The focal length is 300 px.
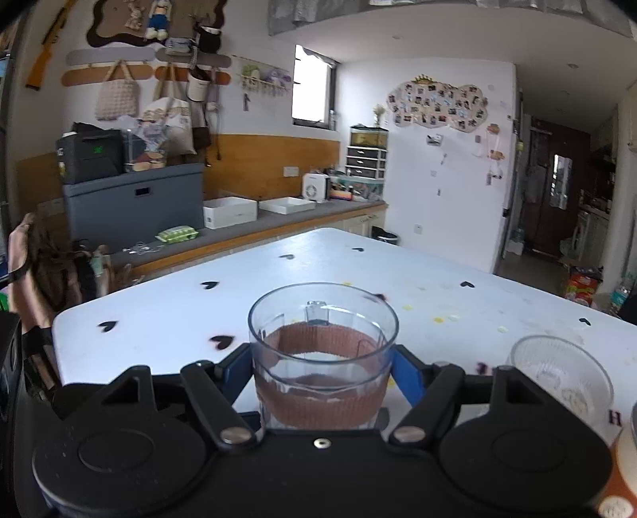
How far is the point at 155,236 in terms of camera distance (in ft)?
4.006

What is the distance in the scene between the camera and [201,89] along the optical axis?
142.7 centimetres

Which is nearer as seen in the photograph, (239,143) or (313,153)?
(239,143)

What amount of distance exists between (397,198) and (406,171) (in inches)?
9.89

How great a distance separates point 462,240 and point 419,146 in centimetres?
86.6

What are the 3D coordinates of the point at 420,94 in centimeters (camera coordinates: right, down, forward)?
(79.7, -152.0, 204.6)

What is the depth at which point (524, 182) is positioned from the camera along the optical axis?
9.894ft

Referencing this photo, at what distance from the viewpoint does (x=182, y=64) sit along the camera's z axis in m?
1.287

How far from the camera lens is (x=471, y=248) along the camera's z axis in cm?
221.1

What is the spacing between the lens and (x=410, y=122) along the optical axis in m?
2.189

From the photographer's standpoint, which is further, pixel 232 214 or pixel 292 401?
pixel 232 214

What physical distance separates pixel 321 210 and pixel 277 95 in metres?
0.986

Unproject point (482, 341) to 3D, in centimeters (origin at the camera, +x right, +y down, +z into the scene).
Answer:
(19.6, 8.1, 32.8)

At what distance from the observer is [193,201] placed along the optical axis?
135.3cm

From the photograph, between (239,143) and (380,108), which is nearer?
(239,143)

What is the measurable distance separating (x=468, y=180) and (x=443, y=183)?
22.3 centimetres

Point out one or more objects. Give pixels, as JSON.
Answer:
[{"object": "ribbed tumbler", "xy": [561, 379]}, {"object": "orange-brown cup", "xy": [625, 470]}, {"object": "mug", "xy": [323, 359]}]

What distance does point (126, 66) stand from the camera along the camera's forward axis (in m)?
1.038
